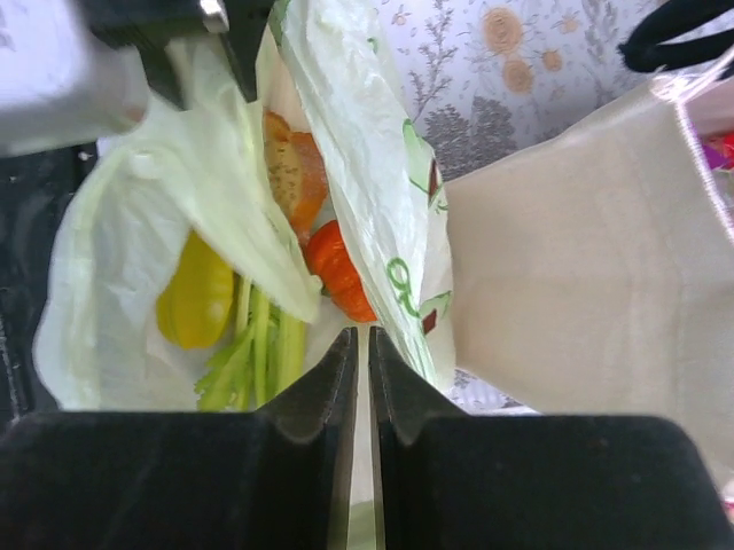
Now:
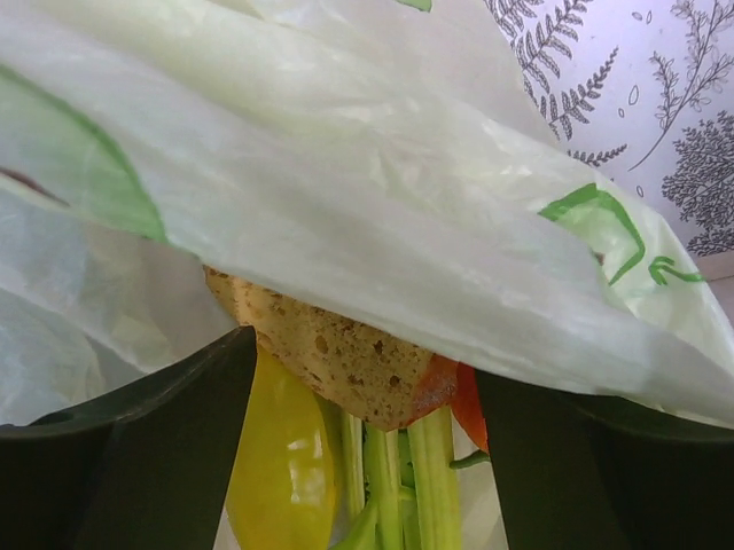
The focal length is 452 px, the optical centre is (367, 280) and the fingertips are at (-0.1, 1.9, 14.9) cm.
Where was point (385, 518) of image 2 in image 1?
[258, 335]
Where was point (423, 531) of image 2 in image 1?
[280, 354]
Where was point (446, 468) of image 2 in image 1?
[298, 321]
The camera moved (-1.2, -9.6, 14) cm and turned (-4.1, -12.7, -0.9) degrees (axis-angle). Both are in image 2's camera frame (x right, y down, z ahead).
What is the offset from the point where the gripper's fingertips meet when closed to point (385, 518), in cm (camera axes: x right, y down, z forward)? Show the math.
In image 1: (258, 335)
Lens distortion: small
Corrected for the turn = (258, 335) rotated by (4.1, 12.7, 0.9) degrees = (360, 300)
Parallax in y = 300 - 518 = -218 px
Pixels from centre = 300 - 280 = 20 px
Depth = (focal length * move down - pixels from centre * move ahead) / parallax = (452 * (-9.6) - 20 * 14) / (-218) = (-4339.2 - 280) / (-218) = -4619.2 / (-218) = 21.2 cm
Right of the camera = (x - centre x) * depth / focal length = (385 - 367) * 21.2 / 452 = 0.8 cm
Down from the camera = (y - centre y) * depth / focal length = (518 - 280) * 21.2 / 452 = 11.2 cm
From the fingertips = (right, down, depth) - fingertips = (0.8, 11.2, 21.2) - (-0.1, 1.9, 14.9) = (0.9, 9.3, 6.3) cm
Between the fingers? no
